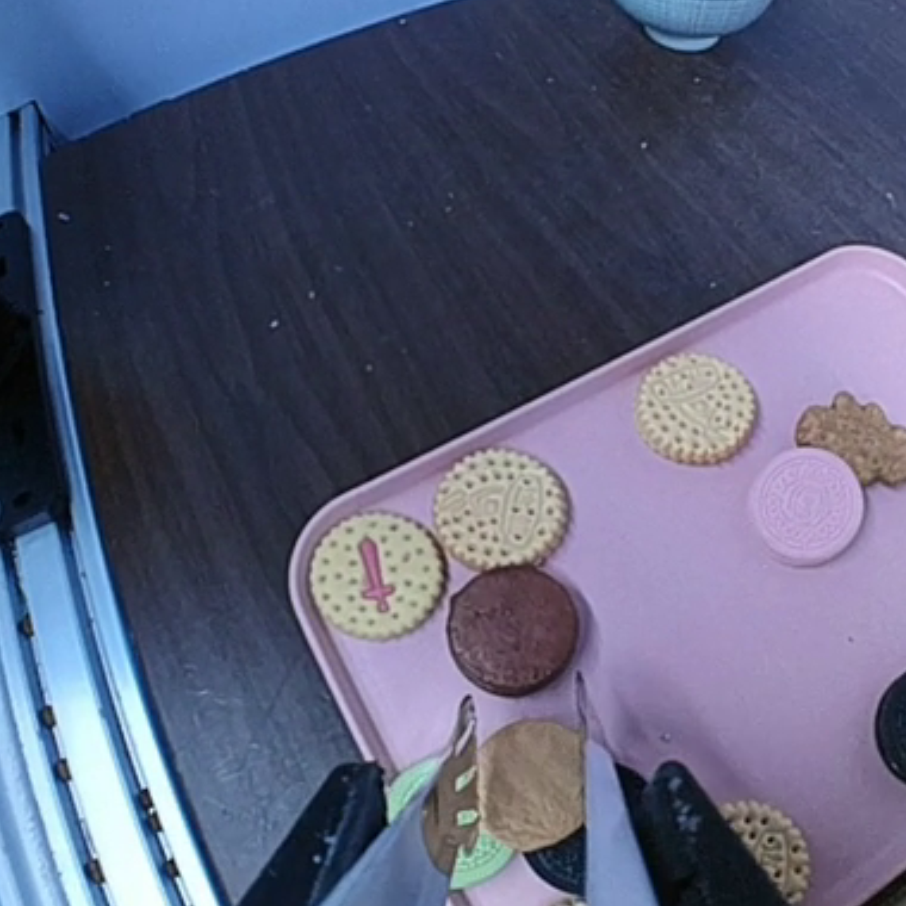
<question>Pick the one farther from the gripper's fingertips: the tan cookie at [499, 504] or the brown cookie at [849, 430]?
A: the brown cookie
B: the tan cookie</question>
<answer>A</answer>
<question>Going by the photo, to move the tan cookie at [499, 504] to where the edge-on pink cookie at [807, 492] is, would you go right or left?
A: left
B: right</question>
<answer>B</answer>
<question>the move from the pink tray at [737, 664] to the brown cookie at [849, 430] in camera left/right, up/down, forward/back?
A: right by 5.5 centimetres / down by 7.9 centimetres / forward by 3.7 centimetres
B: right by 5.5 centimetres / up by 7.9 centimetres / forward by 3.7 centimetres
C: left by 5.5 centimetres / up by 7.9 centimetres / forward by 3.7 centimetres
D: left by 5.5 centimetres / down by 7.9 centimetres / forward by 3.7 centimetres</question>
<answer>B</answer>
